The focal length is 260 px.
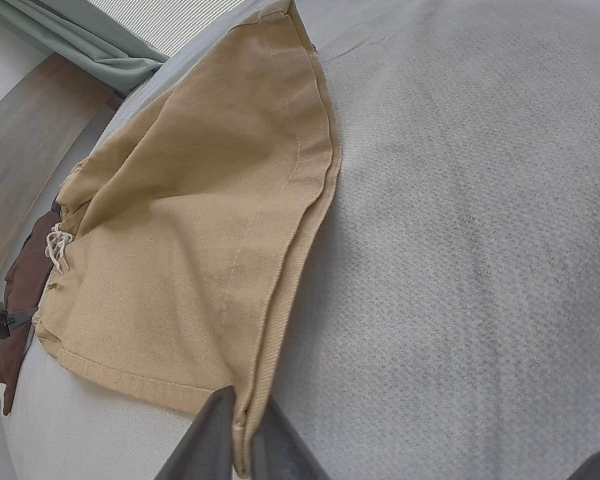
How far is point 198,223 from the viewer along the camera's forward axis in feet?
0.390

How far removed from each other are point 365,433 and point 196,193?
0.490 feet

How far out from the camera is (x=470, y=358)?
0.195ft

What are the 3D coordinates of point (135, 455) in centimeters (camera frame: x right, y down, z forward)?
(-7.7, 10.9, 8.8)

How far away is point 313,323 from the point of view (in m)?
0.086

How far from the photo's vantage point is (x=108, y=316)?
0.432 feet

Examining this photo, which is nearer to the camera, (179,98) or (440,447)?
(440,447)

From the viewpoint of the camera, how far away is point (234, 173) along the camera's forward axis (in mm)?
145

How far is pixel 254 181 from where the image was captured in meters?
0.133

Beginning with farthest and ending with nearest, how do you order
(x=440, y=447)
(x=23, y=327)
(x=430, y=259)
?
(x=23, y=327) → (x=430, y=259) → (x=440, y=447)

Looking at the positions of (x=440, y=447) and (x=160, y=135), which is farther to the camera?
(x=160, y=135)

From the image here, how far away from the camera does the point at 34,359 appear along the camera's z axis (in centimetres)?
22.7

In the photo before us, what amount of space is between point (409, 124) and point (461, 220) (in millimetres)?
50

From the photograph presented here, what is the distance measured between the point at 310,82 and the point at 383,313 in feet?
0.371

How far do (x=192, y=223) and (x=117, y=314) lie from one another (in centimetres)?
7.9

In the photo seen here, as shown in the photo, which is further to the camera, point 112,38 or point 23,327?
point 112,38

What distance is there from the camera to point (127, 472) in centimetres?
8.4

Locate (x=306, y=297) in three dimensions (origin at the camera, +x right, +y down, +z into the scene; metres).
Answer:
(0.003, 0.020, 0.091)

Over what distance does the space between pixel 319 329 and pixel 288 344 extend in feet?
0.039

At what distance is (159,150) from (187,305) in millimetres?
111

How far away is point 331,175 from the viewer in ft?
0.359

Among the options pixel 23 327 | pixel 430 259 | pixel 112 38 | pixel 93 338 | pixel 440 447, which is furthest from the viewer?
pixel 112 38

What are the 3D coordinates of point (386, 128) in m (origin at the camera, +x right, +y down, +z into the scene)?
(0.039, -0.048, 0.111)
